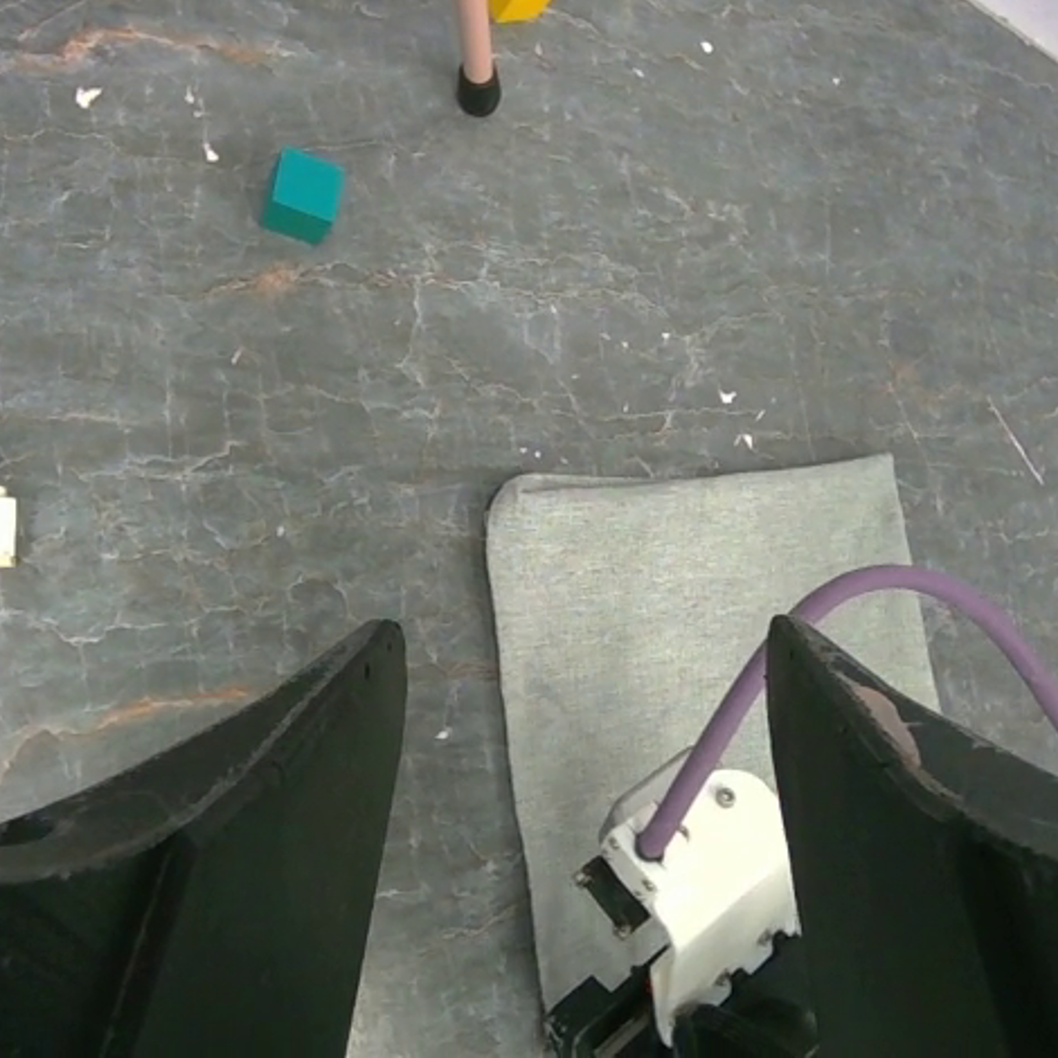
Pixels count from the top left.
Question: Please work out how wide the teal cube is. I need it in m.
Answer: Somewhere near 0.027 m.

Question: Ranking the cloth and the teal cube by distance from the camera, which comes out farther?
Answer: The cloth is further.

